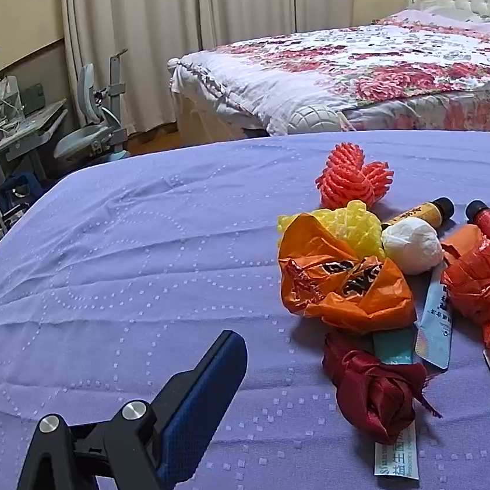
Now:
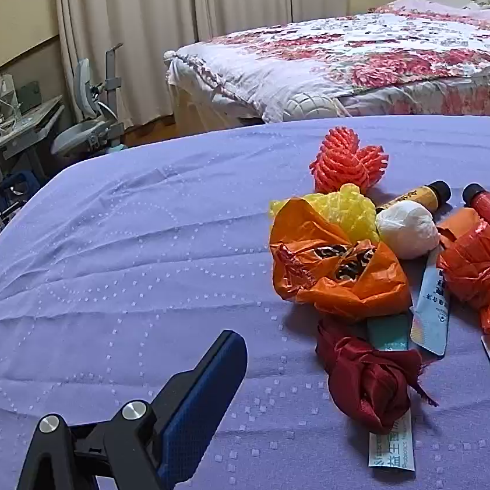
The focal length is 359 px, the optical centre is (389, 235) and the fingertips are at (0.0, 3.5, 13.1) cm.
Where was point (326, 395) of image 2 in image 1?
[333, 407]
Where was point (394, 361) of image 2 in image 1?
[400, 374]
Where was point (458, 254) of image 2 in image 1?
[462, 271]
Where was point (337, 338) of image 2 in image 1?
[344, 352]
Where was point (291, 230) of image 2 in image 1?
[300, 245]
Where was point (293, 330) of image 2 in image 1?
[300, 343]
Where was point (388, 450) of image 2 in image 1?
[393, 459]
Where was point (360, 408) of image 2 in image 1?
[367, 419]
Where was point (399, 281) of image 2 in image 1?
[405, 296]
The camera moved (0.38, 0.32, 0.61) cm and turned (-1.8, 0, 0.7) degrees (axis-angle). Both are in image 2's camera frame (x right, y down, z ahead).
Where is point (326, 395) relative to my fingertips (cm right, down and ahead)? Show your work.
Match in image 1: (333, 407)
Lens distortion: significant, but it mostly cancels in the depth
Without the rotation = (333, 407) rotated by (1.8, 0, -0.7) degrees = (336, 394)
Parallax in x = 336 − 326 = 10 px
Pixels from centre = 336 − 389 = -53 px
Depth = (focal length × move right − pixels from centre × move ahead) / parallax = (359 × 0.38 − (-53) × 0.61) / 10 = (136.42 − (-32.33)) / 10 = 168.75 / 10 = 16.9 cm
Right of the camera ≈ -3.2 cm
Down from the camera ≈ 8.2 cm
Offset = (right, down, depth) − fingertips = (-3.2, 8.2, 16.9) − (0.0, 3.5, 13.1) = (-3.2, 4.7, 3.8) cm
Would the fingertips close on that exact spot? no
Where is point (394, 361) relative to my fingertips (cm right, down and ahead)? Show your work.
Match in image 1: (400, 374)
Lens distortion: small
Without the rotation = (400, 374) rotated by (1.8, 0, -0.7) degrees = (401, 361)
Parallax in x = 401 − 394 = 7 px, too small to triangulate
Depth ≈ 16.0 cm
Right of the camera ≈ 0.2 cm
Down from the camera ≈ 5.9 cm
Offset = (right, down, depth) − fingertips = (0.2, 5.9, 16.0) − (0.0, 3.5, 13.1) = (0.2, 2.4, 2.9) cm
Would the fingertips close on that exact spot? no
